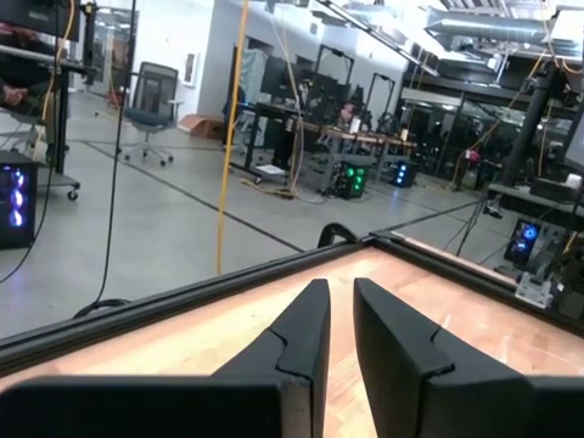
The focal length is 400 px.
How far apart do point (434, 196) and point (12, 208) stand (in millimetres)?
4396

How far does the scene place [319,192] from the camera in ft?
16.08

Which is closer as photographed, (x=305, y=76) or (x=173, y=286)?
(x=173, y=286)

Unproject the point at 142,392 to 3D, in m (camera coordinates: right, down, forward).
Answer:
(-0.013, 0.016, 0.036)

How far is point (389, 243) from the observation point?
0.80 m

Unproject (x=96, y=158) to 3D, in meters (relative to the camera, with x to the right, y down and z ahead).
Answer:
(-2.016, -0.622, 4.113)

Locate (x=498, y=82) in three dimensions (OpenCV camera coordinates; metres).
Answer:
(2.491, -1.653, 4.674)

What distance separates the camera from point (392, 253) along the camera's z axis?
78.7 centimetres

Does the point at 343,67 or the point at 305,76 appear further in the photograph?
the point at 343,67

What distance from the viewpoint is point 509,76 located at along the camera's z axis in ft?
15.12

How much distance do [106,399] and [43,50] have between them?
10.383 feet

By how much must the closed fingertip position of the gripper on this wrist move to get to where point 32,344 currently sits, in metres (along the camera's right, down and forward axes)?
(-0.226, 0.083, 0.216)

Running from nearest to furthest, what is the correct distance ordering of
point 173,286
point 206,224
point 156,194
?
1. point 173,286
2. point 206,224
3. point 156,194

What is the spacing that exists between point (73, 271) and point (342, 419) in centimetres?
201.8

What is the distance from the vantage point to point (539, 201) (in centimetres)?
116.9

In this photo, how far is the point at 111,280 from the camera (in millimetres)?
2016

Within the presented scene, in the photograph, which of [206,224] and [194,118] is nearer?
[206,224]

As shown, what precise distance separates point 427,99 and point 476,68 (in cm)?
66.3

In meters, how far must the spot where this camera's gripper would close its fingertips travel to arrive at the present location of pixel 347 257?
0.61

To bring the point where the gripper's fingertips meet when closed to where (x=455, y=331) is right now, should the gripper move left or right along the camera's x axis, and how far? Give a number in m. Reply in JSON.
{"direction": "right", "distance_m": 0.214}

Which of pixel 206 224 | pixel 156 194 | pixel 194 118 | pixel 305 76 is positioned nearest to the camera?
pixel 206 224

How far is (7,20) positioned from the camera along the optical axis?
238.2cm

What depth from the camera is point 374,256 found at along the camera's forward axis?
2.474 feet

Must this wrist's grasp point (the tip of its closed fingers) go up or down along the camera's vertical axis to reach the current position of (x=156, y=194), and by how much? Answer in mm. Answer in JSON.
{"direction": "up", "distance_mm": 238}

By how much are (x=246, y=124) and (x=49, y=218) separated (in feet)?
9.36

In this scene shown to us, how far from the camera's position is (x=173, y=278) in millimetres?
2159

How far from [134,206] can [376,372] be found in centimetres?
323.5
